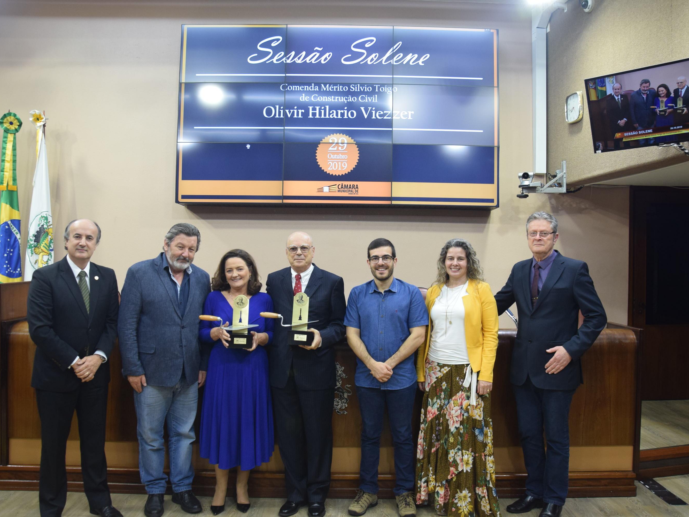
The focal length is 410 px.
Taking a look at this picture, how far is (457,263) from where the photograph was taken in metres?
2.35

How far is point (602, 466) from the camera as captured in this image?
2.71 metres

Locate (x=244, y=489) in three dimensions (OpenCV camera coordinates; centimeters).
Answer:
(-60, 139, 252)

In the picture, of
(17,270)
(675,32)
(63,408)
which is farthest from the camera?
(17,270)

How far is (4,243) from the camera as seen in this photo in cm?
384

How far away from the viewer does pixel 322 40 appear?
4001mm

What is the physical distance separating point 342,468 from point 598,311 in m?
1.86

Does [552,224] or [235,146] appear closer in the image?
[552,224]

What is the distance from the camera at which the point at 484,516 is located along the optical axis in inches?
90.4

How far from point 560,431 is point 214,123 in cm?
375

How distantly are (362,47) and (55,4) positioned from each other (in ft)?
10.4

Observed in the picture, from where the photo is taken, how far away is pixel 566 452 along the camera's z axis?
234 centimetres

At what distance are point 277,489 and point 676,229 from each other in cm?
470

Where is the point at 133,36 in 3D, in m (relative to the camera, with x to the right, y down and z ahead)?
(-2.14, -2.26, 4.30)

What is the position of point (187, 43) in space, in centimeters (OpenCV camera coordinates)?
(-151, -207, 404)

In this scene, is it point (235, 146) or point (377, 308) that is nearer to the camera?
point (377, 308)

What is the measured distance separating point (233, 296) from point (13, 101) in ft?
12.4

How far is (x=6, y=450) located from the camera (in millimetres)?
2832

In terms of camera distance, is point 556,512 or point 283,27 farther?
point 283,27

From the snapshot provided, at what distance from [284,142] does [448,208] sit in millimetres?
1719

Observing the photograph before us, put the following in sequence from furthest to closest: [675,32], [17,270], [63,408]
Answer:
[17,270] → [675,32] → [63,408]

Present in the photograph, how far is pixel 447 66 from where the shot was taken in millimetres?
3941

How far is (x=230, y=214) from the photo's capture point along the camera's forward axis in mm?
4201
